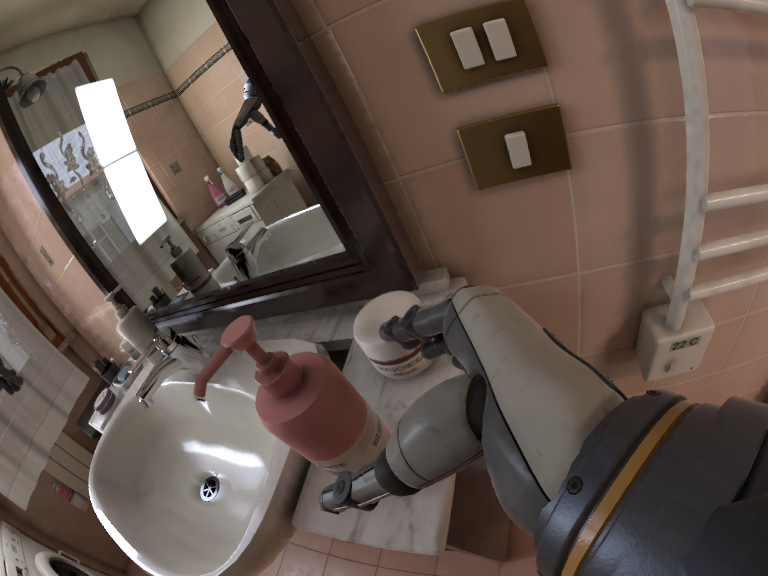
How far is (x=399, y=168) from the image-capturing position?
0.370 m

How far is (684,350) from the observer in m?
0.357

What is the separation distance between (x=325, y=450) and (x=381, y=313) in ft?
0.579

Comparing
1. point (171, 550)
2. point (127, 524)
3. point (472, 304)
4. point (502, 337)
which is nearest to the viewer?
point (502, 337)

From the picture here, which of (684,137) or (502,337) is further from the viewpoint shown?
(684,137)

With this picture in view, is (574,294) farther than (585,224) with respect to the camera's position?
Yes

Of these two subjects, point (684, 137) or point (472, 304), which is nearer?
point (472, 304)

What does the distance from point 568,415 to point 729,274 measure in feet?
1.948

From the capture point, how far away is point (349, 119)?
1.084 ft

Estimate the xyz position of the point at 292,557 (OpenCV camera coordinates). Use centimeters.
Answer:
(-35.0, 103.2, 91.7)

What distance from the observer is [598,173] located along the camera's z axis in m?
0.311

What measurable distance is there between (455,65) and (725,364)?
2.764 feet

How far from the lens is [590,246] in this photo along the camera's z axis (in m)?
0.376

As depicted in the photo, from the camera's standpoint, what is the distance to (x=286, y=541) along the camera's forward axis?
0.277 metres

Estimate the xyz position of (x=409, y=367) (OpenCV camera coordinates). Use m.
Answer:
(0.027, 0.084, 0.337)

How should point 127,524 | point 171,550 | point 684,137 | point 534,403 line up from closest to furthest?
point 534,403, point 684,137, point 171,550, point 127,524

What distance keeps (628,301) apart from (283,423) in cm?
50.8

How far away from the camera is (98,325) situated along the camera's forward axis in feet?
3.174

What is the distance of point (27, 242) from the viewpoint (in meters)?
0.741

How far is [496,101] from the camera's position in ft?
0.959

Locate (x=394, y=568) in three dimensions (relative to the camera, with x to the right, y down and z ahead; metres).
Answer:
(0.034, 0.916, 0.791)

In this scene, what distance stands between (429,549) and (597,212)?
409 mm

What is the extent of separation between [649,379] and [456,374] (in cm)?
39.4
